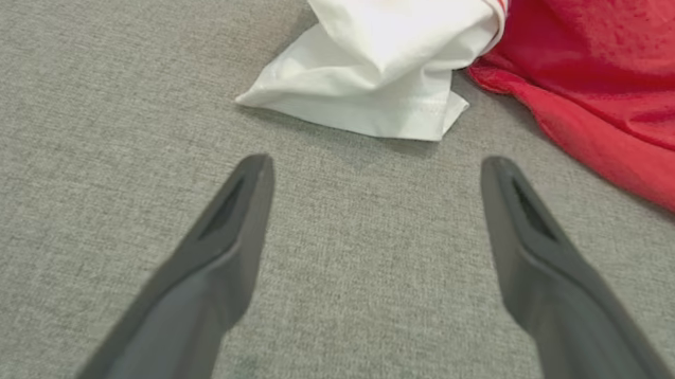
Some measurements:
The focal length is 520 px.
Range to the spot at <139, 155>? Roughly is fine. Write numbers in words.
nineteen centimetres
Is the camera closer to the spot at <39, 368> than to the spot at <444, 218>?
yes
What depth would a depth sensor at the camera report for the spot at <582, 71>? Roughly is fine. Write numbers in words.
twenty-four centimetres
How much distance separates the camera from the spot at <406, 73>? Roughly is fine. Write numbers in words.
nineteen centimetres
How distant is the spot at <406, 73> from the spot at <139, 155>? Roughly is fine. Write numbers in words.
ten centimetres
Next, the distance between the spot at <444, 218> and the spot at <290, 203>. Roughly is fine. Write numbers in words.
six centimetres
